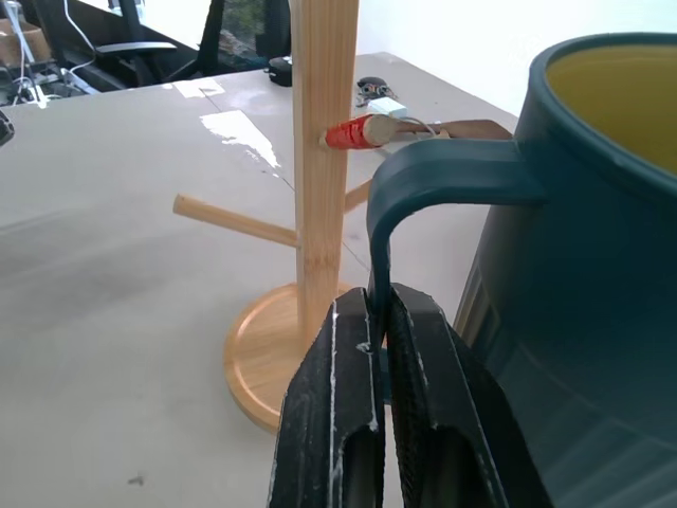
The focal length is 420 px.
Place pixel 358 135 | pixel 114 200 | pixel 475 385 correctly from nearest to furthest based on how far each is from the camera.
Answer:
pixel 475 385 < pixel 358 135 < pixel 114 200

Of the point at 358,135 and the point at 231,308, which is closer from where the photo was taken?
the point at 358,135

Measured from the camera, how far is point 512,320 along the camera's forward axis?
87mm

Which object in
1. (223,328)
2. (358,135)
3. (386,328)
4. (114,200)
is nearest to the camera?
(386,328)

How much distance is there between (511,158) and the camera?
80 mm

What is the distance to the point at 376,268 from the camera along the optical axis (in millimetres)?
85

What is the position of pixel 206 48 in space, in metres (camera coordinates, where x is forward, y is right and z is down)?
(1.131, -0.345, -0.561)

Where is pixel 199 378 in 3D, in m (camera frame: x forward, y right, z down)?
(0.282, -0.091, 0.085)

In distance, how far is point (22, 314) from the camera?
0.31 m

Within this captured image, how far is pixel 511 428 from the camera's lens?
0.200 ft

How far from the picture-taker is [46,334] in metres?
0.30

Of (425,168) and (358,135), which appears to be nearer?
(425,168)

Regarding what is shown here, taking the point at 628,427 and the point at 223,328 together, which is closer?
the point at 628,427

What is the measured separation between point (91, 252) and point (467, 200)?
372 mm

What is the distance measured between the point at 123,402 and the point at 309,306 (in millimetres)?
137

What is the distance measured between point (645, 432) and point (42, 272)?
0.40m

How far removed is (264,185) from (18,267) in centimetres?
23.8

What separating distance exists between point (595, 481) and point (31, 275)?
397mm

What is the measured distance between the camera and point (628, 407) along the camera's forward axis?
0.251 feet

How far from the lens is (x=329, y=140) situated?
0.552 ft

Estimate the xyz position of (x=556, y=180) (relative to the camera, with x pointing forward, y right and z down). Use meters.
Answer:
(0.069, 0.037, -0.012)

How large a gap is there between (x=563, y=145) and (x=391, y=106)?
59.2 centimetres

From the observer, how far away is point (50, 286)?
333mm
